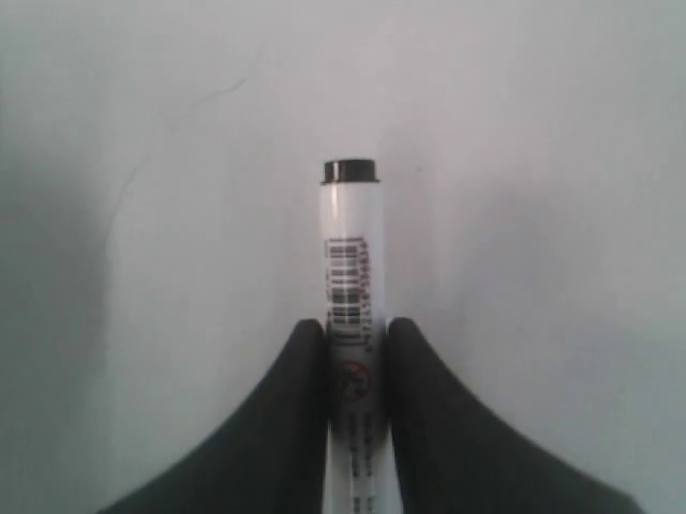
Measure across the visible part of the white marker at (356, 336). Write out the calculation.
Real span ~ 1.2 cm
Endpoints: (329, 337), (384, 336)
Span in pixels = sqrt((384 - 329)**2 + (337 - 336)**2) = 55 px
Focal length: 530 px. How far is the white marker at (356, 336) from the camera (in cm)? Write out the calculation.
Depth = focal length * real span / span in pixels = 530 * 1.2 / 55 = 11.6 cm
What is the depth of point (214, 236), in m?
0.14
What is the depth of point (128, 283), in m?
0.14
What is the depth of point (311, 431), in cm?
8.3
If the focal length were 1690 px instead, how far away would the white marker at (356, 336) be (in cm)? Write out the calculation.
Depth = focal length * real span / span in pixels = 1690 * 1.2 / 55 = 36.9 cm
